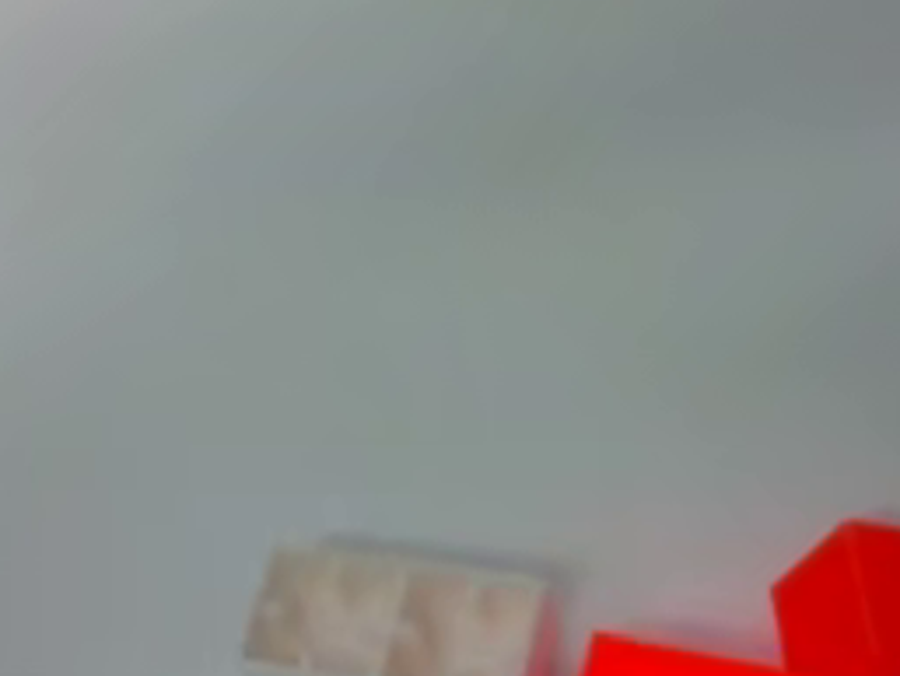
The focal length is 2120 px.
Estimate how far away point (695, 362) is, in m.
0.247
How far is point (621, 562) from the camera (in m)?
0.234
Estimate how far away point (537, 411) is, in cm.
24.8
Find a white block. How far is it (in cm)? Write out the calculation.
Location: (404, 642)
Opposite edges: (249, 618), (554, 662)
Apparent span = √((554 − 249)² + (662 − 618)²) = 308 px
True span ≈ 3.3 cm
Depth = focal length × true span / apparent span = 2120 × 3.3 / 308 = 22.7 cm
